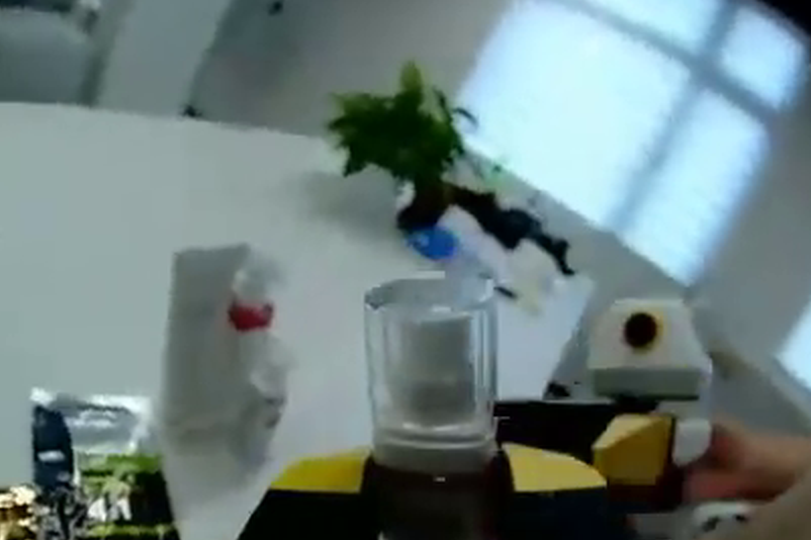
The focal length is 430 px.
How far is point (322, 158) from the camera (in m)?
1.37
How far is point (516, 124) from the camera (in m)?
2.21
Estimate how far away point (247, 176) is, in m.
0.91
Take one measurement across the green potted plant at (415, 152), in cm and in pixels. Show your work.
Physical size ≈ 34.8 cm
Edge pixels: (352, 93), (451, 186)
Apparent size = √((451 - 352)² + (186 - 93)²) = 136 px
